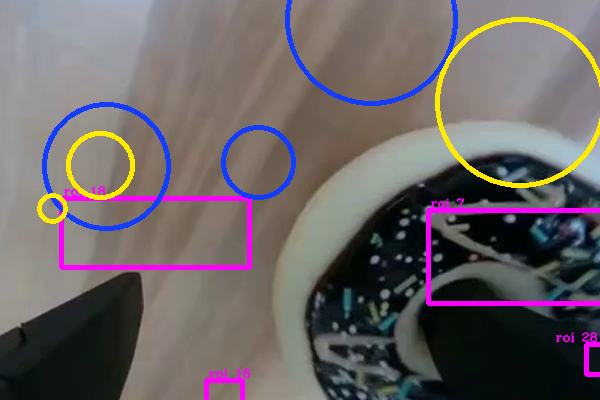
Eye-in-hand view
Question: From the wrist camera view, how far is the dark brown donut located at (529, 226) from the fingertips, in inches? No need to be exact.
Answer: 2

